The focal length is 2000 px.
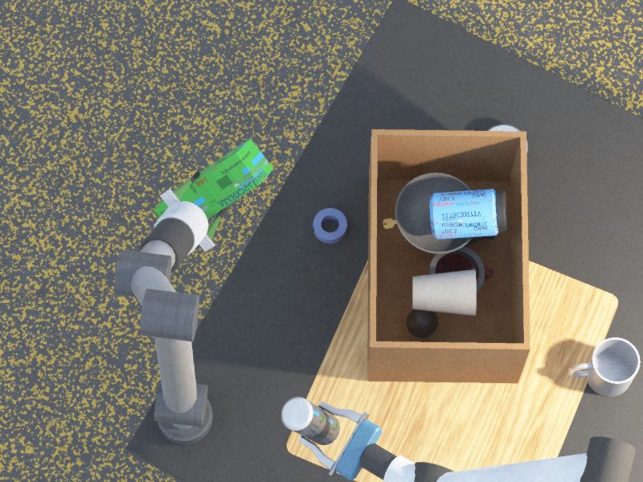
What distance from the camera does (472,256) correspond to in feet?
11.116

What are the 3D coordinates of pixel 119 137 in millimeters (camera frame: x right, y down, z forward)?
(-455, -232, 4503)

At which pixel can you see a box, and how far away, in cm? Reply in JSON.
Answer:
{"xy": [225, 180], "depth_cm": 335.5}

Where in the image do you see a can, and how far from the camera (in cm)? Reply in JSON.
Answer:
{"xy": [310, 421], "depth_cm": 311.8}

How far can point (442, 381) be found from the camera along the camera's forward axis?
11.305 ft

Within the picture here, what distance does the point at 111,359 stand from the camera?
4.339 meters

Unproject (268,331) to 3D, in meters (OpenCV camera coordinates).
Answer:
(-0.092, 0.157, 3.484)

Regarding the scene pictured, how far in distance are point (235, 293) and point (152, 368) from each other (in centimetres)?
87.3

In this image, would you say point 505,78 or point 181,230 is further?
point 505,78

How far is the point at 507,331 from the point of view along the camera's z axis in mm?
3480

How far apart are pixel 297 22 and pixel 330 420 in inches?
63.23

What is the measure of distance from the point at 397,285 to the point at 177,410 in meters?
0.474

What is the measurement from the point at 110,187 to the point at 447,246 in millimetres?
1285

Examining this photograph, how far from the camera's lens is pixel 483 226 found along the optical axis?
10.891 feet

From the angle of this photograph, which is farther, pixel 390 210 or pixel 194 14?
pixel 194 14

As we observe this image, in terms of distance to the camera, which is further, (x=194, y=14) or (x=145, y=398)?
(x=194, y=14)

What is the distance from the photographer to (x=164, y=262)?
3103 mm

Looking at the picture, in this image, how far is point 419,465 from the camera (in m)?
3.076

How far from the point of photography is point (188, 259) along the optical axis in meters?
4.411
